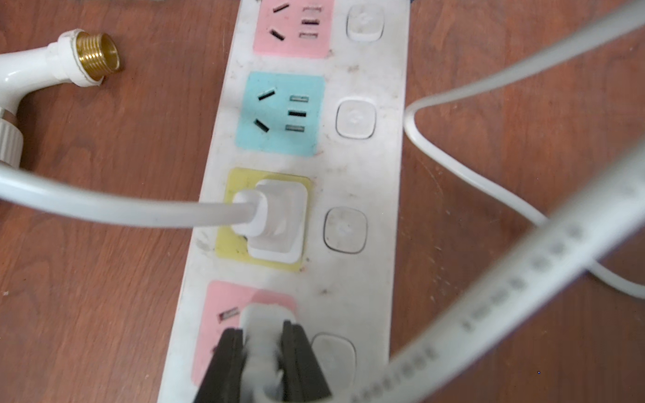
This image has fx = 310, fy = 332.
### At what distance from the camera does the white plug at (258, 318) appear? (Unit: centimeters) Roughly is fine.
Approximately 10 cm.

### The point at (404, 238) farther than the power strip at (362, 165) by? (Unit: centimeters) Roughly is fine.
The point at (404, 238) is farther by 3 cm.

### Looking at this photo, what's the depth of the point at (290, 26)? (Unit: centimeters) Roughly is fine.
13 cm.

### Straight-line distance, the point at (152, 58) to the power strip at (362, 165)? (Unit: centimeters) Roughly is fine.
My estimate is 13 cm.

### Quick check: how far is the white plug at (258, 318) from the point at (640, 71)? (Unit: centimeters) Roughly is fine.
~21 cm

